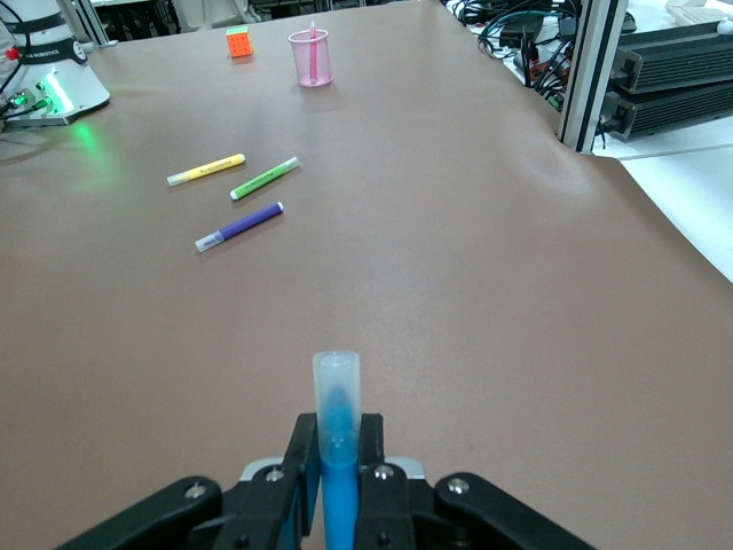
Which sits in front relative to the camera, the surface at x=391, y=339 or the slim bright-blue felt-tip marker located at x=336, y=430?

the slim bright-blue felt-tip marker located at x=336, y=430

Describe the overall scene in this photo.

A black gripper holds a bright-blue marker upright over a large brown tabletop, where yellow, green and purple markers lie loose. Farther back are a pink cup with something slim standing in it and a small orange and green cube. A white machine with a green light stands at the left, and cables and black electronic boxes sit at the upper right.

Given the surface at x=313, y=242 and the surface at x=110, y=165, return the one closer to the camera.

the surface at x=313, y=242

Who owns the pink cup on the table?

The photo doesn't show who owns the pink cup, so I can't tell.

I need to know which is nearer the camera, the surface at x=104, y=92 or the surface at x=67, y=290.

the surface at x=67, y=290

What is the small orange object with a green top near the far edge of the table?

It looks like a small puzzle cube.

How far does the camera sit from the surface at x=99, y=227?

66.1 cm

